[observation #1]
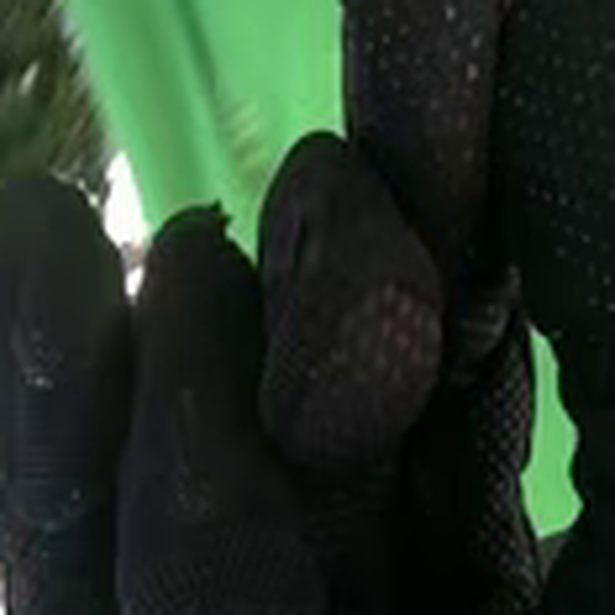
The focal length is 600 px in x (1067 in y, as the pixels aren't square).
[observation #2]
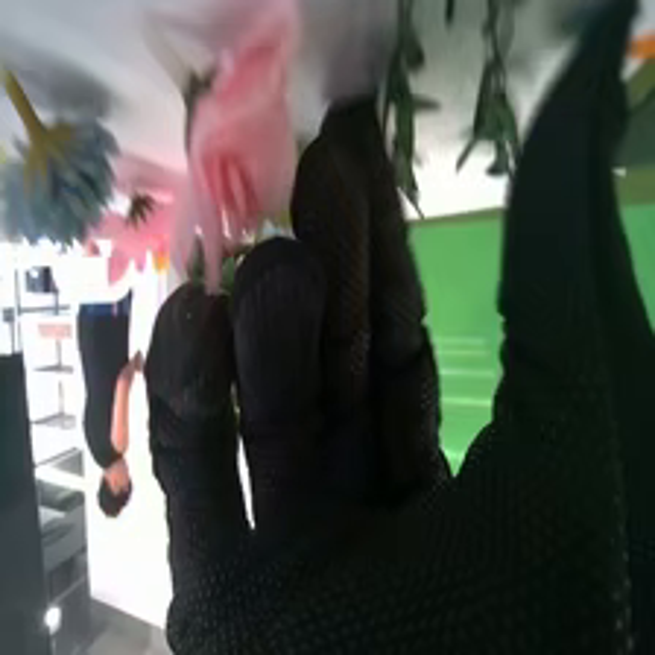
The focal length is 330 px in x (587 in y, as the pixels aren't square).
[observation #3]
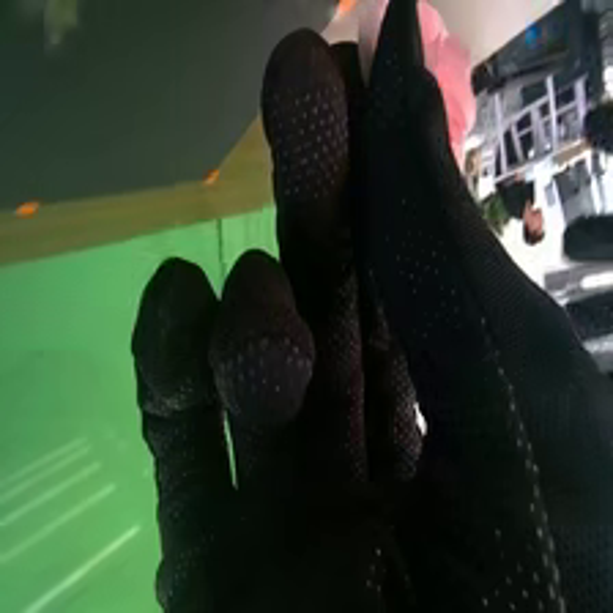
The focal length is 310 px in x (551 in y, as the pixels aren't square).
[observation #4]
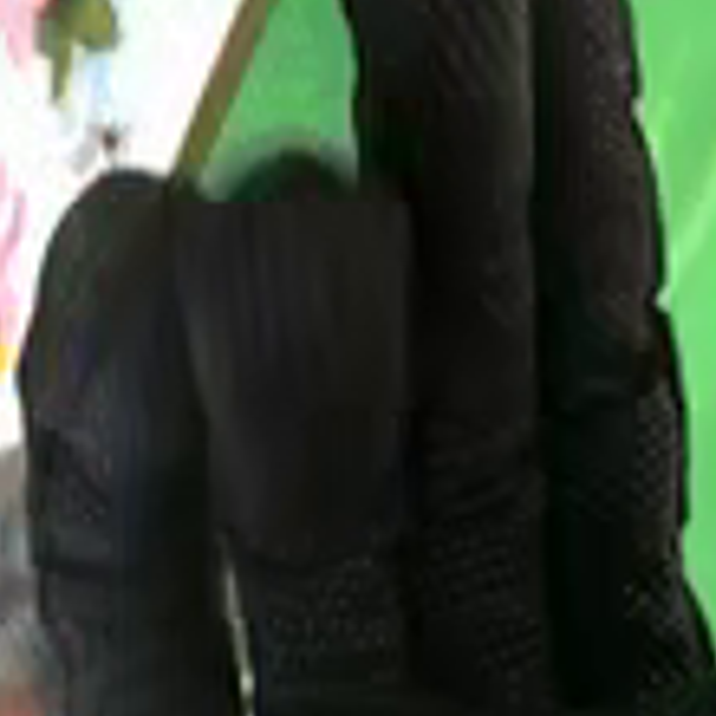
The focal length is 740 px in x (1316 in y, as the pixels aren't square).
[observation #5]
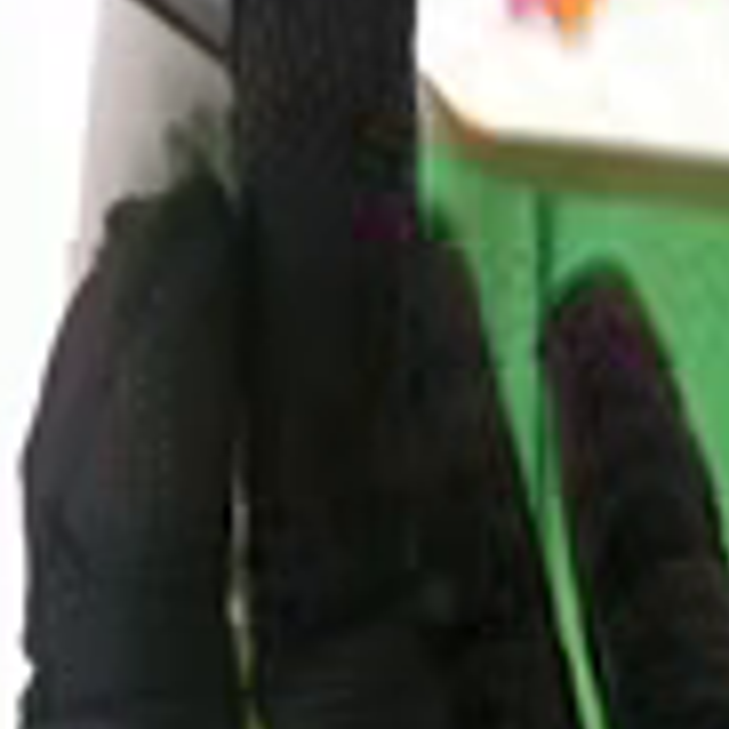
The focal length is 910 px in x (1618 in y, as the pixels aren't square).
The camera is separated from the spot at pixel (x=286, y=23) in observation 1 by 4 feet.
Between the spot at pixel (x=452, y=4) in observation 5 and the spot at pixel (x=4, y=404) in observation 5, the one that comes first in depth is the spot at pixel (x=452, y=4) in observation 5.
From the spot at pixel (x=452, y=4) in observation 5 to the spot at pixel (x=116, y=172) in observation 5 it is 10 feet.
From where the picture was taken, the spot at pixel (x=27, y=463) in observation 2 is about 2 feet away.
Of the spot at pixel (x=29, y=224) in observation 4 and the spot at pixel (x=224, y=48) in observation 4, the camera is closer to the spot at pixel (x=29, y=224) in observation 4.
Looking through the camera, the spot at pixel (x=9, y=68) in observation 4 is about 1 foot away.
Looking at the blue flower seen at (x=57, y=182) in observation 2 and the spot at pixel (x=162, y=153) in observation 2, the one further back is the spot at pixel (x=162, y=153) in observation 2.
